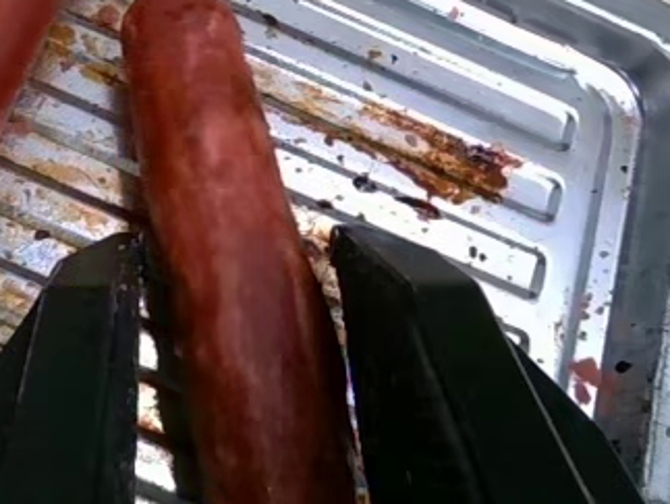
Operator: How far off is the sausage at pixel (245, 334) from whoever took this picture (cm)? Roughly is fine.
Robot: 9 cm
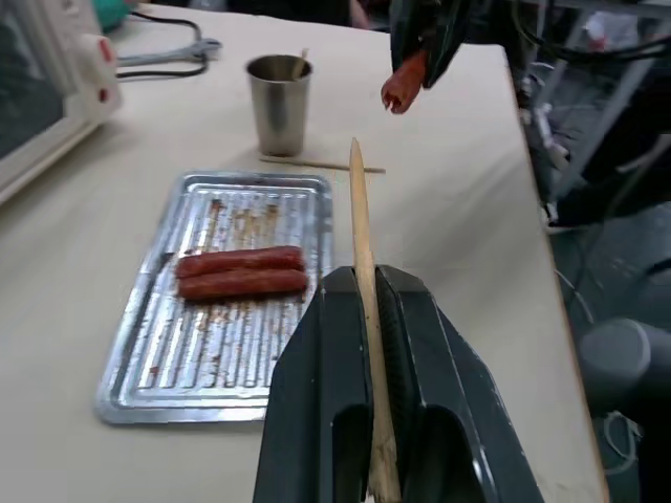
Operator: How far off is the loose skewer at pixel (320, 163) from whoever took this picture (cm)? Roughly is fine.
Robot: 41 cm
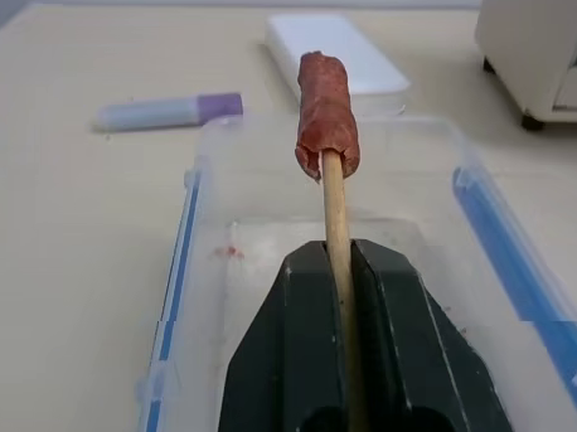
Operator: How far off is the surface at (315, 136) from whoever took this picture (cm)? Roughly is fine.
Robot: 12 cm
